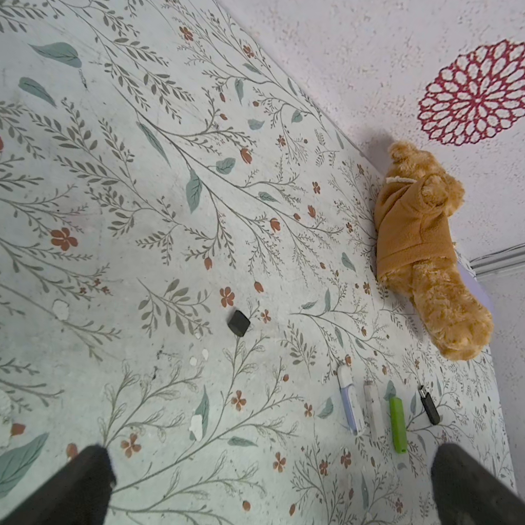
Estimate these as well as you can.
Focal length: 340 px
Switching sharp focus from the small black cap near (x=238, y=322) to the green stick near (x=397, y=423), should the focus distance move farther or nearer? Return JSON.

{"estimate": "farther"}

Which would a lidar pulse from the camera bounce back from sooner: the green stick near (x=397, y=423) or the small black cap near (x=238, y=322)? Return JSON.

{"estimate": "the small black cap"}

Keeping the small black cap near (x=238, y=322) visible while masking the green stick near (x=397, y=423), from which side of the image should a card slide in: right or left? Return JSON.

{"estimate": "right"}

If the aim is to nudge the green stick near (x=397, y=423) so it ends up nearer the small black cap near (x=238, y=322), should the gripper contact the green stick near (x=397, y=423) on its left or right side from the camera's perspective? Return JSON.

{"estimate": "right"}

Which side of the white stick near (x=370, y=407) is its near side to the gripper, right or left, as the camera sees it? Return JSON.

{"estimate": "left"}

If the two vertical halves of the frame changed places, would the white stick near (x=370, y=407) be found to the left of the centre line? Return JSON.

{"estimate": "yes"}

